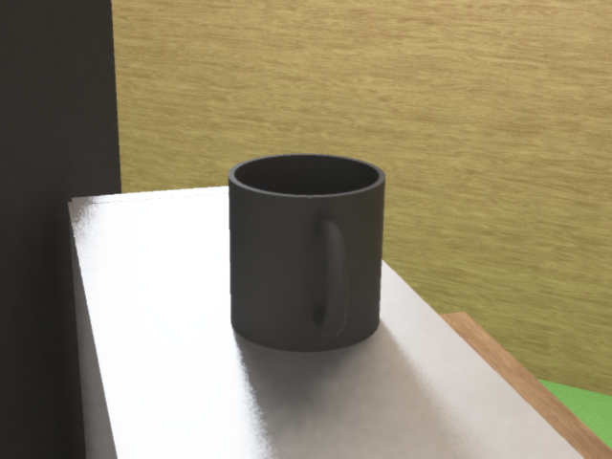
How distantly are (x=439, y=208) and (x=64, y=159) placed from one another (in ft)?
7.936

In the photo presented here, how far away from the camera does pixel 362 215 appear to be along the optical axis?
47.1 centimetres

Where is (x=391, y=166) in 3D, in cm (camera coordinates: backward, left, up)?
(-310.5, -27.7, 20.3)

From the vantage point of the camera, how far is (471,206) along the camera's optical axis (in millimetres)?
3012

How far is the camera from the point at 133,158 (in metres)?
3.604

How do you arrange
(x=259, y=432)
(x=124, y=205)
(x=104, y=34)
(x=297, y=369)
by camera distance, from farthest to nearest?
(x=104, y=34), (x=124, y=205), (x=297, y=369), (x=259, y=432)

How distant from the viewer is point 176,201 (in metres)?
0.716

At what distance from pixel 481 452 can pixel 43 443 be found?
1.440 ft

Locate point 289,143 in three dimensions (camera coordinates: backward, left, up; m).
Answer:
(-3.263, 0.057, 0.291)

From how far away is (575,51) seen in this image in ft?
8.943

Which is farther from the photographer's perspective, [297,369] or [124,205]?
[124,205]

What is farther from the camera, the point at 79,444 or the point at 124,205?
the point at 79,444

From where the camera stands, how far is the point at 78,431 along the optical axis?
795 mm

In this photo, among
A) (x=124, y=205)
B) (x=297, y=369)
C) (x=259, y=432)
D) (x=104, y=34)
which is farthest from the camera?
(x=104, y=34)

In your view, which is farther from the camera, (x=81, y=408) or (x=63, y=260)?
(x=81, y=408)

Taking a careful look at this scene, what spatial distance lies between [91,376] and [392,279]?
0.188m

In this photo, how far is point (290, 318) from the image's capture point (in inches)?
18.83

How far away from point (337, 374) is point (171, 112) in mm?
3077

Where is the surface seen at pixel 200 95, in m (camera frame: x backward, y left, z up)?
(-3.377, 0.372, 0.473)

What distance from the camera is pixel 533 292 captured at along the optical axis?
9.839 feet

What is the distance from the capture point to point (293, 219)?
46.1 cm

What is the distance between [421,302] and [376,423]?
13.6 cm

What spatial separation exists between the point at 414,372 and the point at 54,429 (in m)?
0.390
